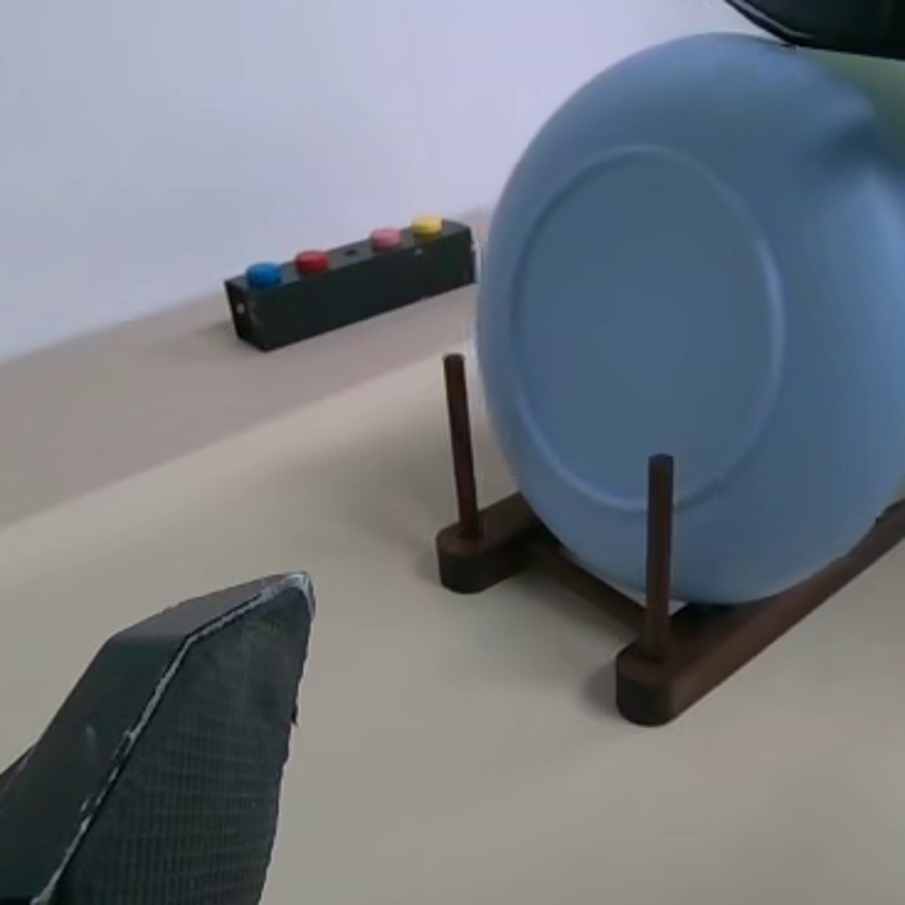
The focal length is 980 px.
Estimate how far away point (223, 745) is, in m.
0.08
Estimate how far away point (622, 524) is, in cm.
30.5
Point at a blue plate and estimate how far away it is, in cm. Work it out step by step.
Position in the image: (711, 294)
Edges: (710, 35), (710, 600)
Size in pixels = 600 - 35 = 565 px
Real size ≈ 16.7 cm
Distance from the camera = focal length × real size / size in pixels = 980 × 16.7 / 565 = 29.0 cm
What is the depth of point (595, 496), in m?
0.31
